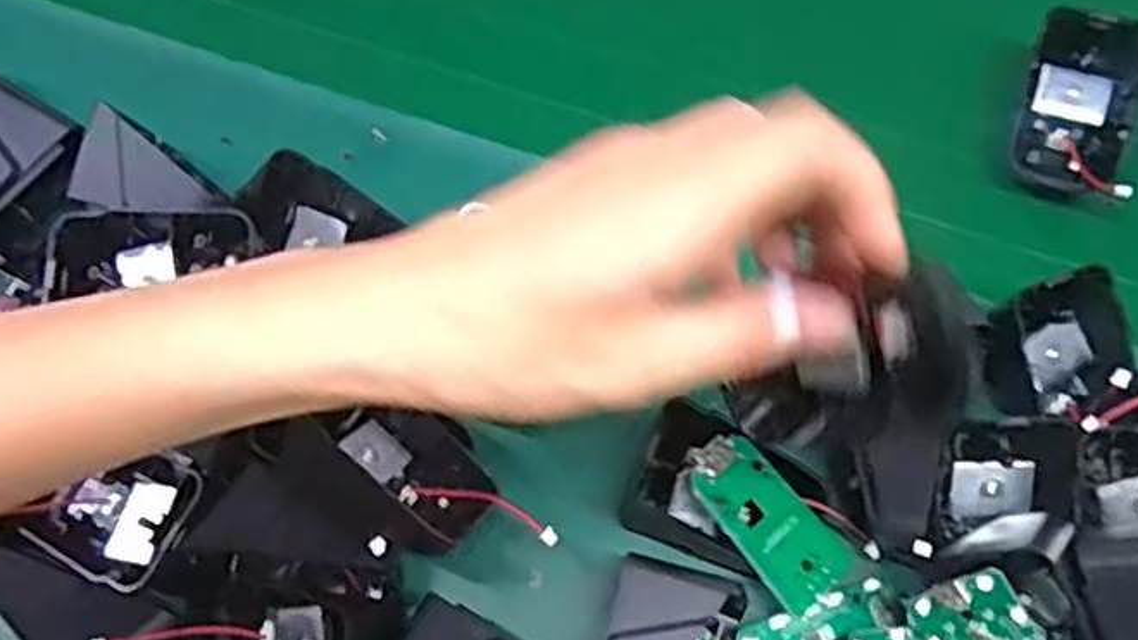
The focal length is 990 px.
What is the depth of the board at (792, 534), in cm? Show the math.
Endpoints: (709, 442), (831, 591)
True size ≈ 6.5 cm
Apparent size = √((831 - 709)² + (591 - 442)²) = 193 px
Depth = focal length × true size / apparent size = 990 × 6.5 / 193 = 33.3 cm
